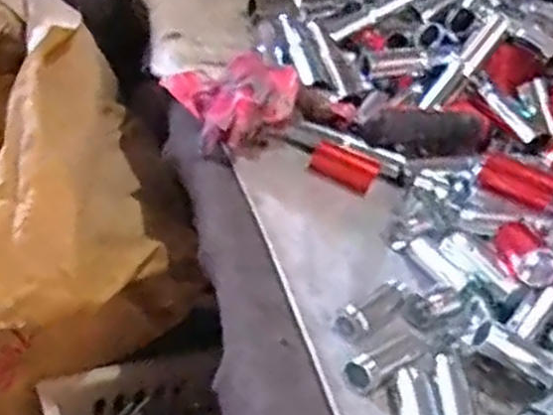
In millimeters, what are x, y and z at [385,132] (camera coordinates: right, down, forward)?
(103, -74, 814)

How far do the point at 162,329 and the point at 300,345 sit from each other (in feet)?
1.04

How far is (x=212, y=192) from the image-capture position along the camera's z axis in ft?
2.42

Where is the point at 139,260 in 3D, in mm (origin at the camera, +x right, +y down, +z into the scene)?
(-142, 55, 772)

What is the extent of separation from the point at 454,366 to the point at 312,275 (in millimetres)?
133

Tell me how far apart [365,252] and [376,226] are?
3.8 centimetres

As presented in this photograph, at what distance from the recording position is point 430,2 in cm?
99.9

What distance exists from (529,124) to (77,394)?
0.57m

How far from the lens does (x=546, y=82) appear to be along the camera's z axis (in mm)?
839

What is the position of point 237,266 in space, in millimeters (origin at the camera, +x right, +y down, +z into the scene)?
(-36, 52, 669)

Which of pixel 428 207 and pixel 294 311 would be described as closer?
pixel 294 311

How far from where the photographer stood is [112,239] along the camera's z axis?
2.516 feet

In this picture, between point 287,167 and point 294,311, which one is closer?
point 294,311

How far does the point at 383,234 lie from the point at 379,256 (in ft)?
0.08

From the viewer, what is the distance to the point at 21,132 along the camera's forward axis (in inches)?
28.13

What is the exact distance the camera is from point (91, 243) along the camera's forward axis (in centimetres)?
73.5

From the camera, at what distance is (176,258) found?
0.84 meters

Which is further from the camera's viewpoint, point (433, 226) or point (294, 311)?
point (433, 226)

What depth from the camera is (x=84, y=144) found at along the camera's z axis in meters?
0.79

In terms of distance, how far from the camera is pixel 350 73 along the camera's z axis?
92.1cm

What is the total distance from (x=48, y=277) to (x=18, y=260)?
1.32 inches
